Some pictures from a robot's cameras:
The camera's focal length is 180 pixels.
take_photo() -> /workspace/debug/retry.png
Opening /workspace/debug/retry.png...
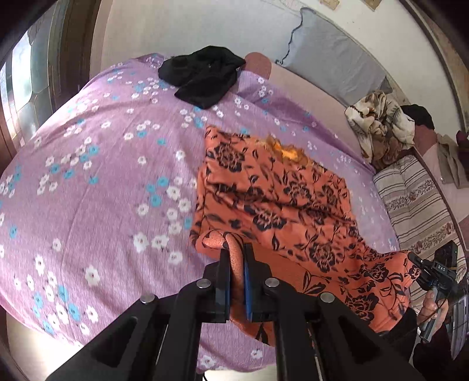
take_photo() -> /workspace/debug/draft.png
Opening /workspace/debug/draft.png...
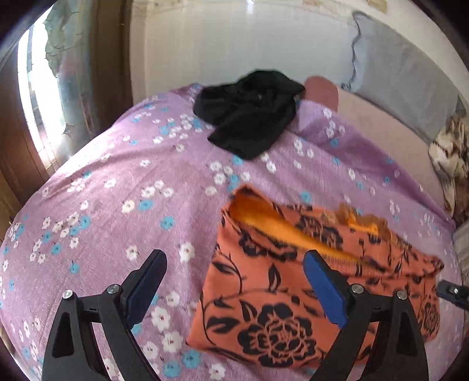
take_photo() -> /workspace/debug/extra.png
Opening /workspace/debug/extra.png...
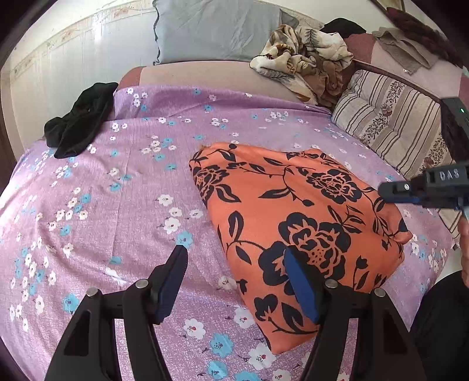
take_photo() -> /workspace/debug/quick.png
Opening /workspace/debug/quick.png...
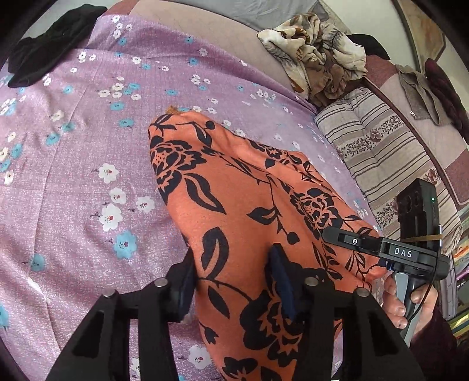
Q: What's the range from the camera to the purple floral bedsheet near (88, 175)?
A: It's 134 millimeters away.
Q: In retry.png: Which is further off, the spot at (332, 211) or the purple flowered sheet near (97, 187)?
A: The more distant is the spot at (332, 211).
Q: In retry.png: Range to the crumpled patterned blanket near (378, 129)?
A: 638 millimeters, roughly.
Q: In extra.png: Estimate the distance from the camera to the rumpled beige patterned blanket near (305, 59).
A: Roughly 526 millimeters from the viewpoint.
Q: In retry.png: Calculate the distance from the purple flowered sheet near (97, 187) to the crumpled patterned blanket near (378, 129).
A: Just about 1098 millimeters.
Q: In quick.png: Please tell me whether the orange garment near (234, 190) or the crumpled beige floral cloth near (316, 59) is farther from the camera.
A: It's the crumpled beige floral cloth.
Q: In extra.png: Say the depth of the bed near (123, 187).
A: Roughly 260 millimeters from the viewpoint.
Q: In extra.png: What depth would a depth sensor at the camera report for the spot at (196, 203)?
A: It's about 247 millimeters away.
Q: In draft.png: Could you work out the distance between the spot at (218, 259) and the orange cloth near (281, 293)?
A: That's roughly 81 millimeters.
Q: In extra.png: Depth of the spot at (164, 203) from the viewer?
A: 243 millimeters.
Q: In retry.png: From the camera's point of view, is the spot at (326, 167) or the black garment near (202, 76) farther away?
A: That's the spot at (326, 167).
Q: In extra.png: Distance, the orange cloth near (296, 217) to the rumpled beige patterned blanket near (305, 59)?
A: I'd say 752 millimeters.
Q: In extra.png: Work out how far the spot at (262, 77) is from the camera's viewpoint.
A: That's 536 millimeters.
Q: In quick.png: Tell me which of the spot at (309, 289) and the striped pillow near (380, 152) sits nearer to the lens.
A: The spot at (309, 289), I think.
